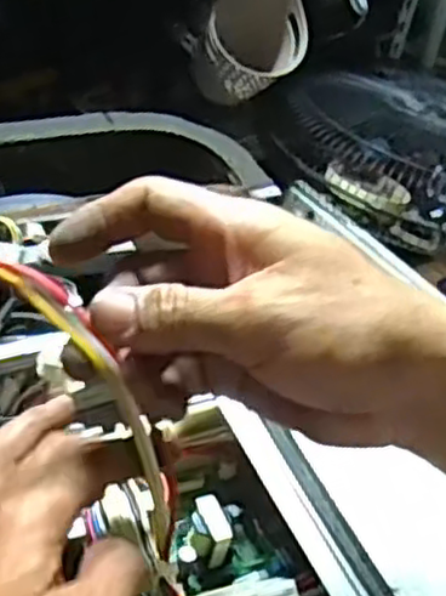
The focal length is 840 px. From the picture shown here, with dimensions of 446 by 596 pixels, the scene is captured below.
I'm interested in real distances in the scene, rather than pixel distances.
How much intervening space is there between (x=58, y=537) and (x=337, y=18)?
1.15m

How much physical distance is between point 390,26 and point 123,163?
91.0 centimetres

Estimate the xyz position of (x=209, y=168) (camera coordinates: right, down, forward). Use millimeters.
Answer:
(-13, -110, 713)

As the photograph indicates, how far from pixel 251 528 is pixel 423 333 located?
0.19 metres

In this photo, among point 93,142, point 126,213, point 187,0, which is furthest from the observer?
point 187,0

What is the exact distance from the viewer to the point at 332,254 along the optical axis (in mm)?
291

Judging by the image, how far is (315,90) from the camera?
126.6 cm

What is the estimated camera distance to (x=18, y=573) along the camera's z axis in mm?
275

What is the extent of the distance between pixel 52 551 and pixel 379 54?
1.39m

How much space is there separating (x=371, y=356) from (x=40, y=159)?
1.582ft

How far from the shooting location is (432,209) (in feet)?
3.77

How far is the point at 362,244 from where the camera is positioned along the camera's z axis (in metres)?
1.16

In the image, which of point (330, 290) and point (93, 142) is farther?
point (93, 142)

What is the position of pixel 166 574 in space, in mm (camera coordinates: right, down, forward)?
(-24, 119, 357)

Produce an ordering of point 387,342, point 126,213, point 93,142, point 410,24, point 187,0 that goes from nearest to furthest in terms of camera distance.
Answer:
1. point 387,342
2. point 126,213
3. point 93,142
4. point 187,0
5. point 410,24

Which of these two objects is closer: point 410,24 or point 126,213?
point 126,213

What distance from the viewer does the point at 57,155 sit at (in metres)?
0.70

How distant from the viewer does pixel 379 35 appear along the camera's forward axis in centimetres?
150.6

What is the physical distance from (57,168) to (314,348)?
1.571ft

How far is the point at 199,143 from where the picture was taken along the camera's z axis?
714 millimetres

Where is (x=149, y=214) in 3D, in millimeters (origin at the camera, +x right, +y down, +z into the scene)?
(-29, -32, 323)

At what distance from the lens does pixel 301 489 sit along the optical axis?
383mm

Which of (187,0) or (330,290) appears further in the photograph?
(187,0)
